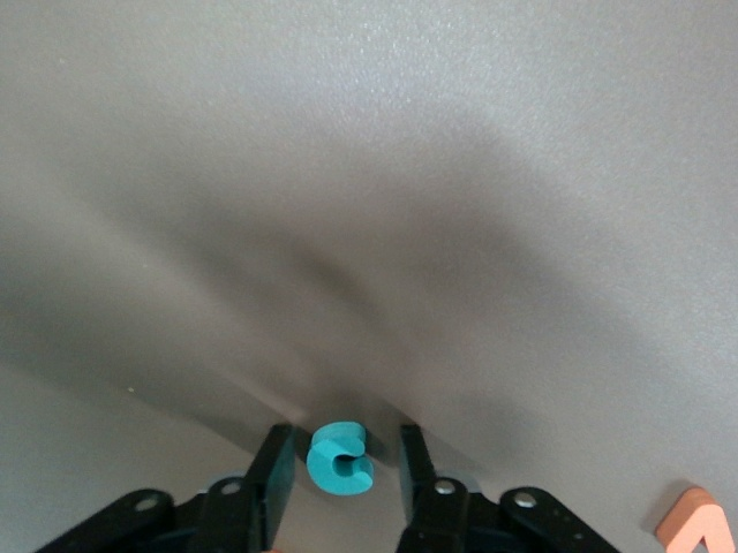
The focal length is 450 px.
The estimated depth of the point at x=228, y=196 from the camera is 13 cm.
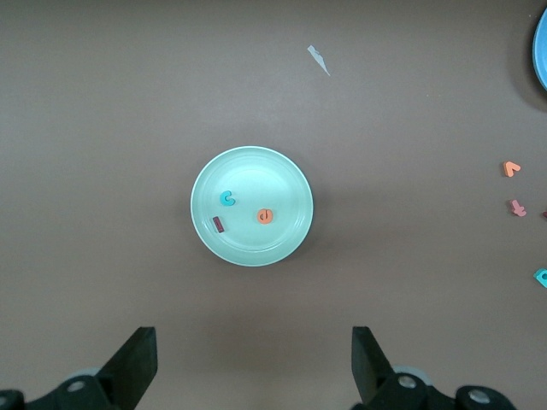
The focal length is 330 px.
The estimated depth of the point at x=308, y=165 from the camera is 55 cm.
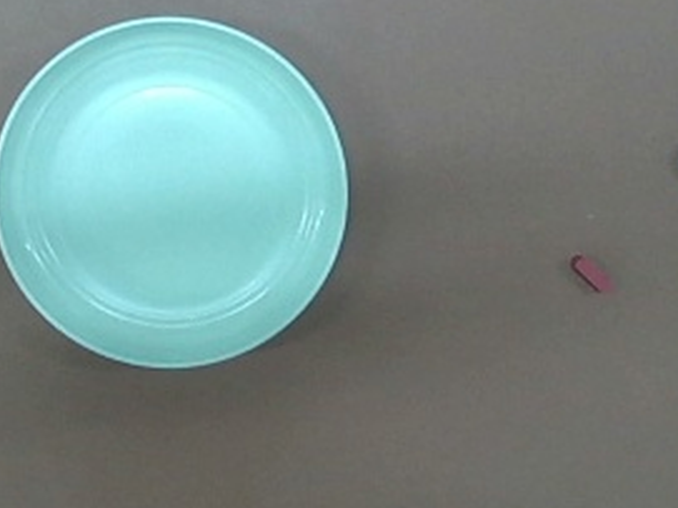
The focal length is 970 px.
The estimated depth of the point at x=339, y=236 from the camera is 55 cm.
